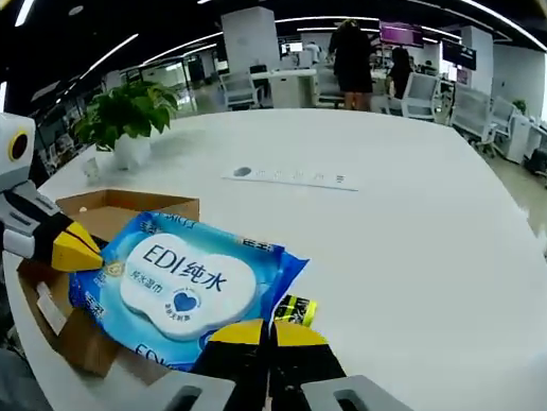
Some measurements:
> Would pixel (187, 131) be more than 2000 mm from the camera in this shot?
No.
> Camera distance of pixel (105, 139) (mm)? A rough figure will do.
486 mm.
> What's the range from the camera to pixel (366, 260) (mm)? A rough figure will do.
273 mm.
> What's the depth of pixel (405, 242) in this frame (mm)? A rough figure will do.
285 mm.
